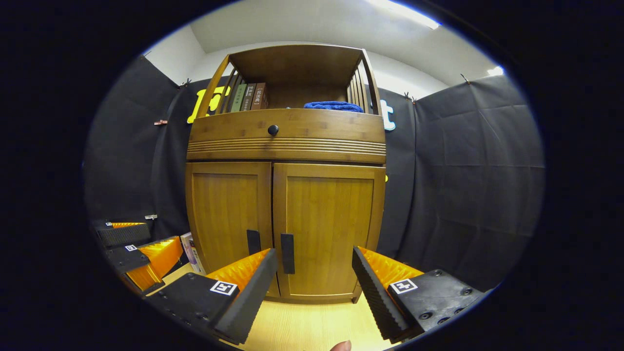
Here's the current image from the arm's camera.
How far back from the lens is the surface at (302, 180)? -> Roughly 0.361 m from the viewpoint.
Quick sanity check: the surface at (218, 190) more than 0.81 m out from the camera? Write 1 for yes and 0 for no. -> 0
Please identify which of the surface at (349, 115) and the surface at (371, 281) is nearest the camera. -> Going with the surface at (371, 281).
